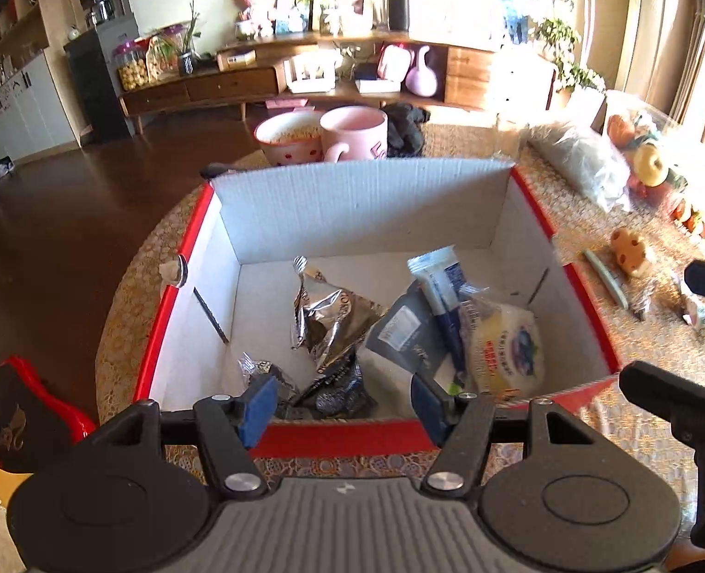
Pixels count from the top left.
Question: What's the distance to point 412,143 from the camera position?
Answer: 476 mm

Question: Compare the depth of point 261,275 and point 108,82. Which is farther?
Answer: point 108,82

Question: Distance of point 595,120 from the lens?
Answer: 1271 mm

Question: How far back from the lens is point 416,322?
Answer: 244 mm

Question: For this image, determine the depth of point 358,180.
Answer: 290 mm

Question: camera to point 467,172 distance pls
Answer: 283 mm

